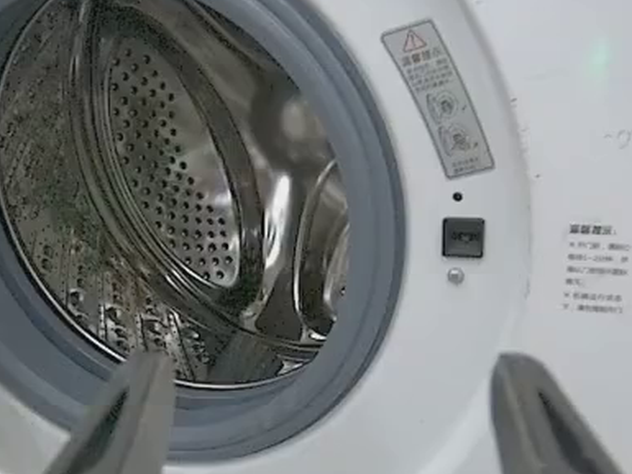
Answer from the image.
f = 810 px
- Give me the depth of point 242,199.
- 878 mm
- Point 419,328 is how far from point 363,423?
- 75 mm
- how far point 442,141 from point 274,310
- 510 mm
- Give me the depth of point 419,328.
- 457 mm
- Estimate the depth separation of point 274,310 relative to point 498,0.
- 525 mm
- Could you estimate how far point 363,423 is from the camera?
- 487 mm
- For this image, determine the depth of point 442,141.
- 423 mm
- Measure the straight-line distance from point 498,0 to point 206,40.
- 501 mm
